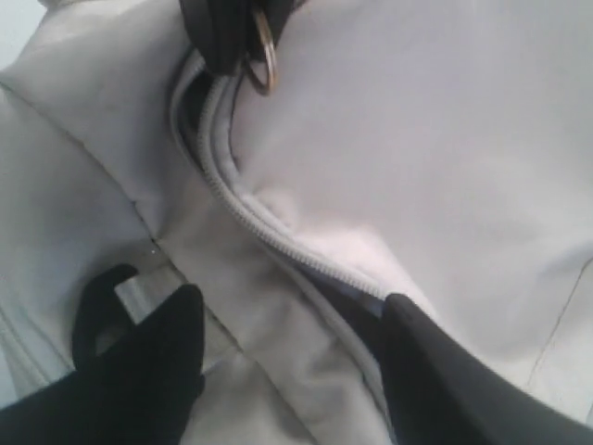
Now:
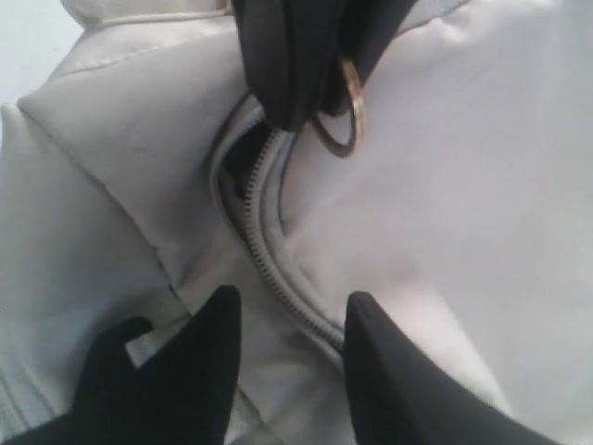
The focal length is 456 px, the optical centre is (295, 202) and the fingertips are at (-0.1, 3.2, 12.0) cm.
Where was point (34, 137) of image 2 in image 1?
[14, 106]
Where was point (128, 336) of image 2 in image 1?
[116, 280]
